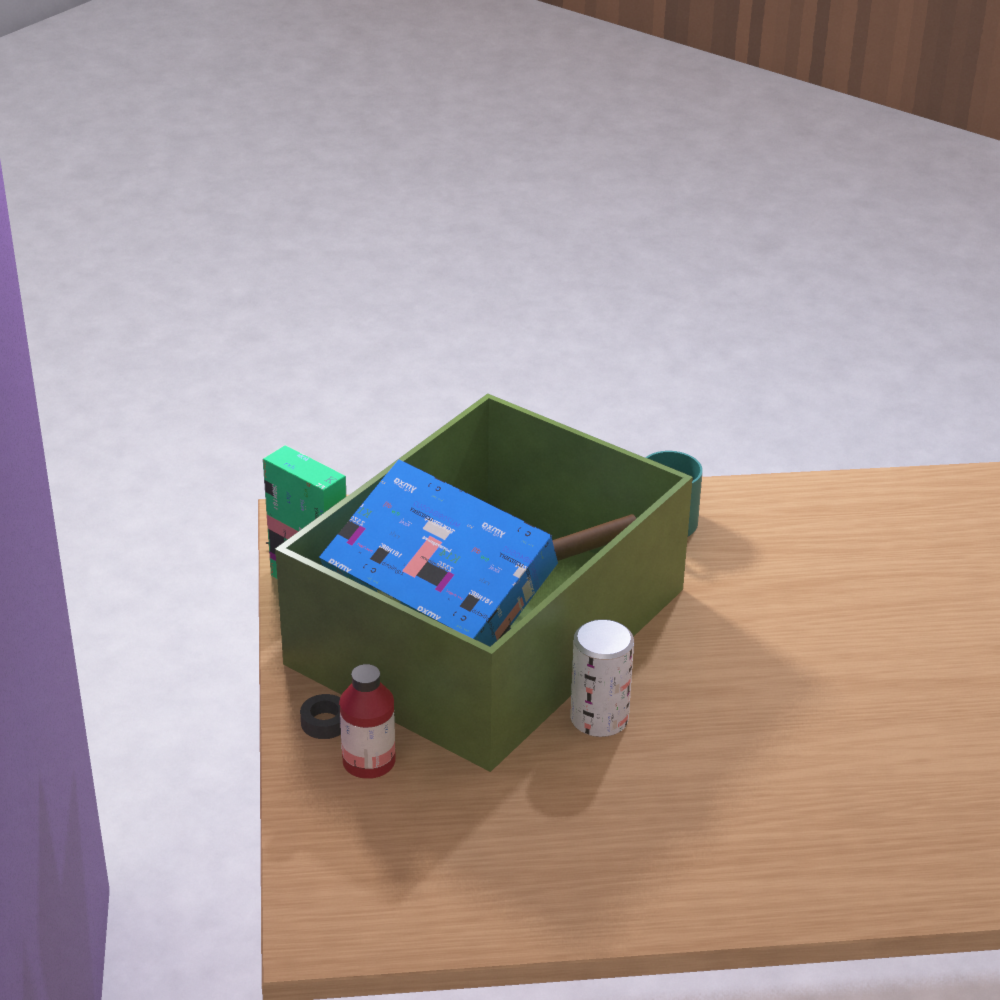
the bottle at pixel (367, 725) aperture needed: 6 centimeters.
longest side of the box at pixel (443, 553): 22 centimeters.
gripper opening for the can at pixel (601, 678): 6 centimeters.
the roll of tape at pixel (318, 708) depth value: 225 centimeters.
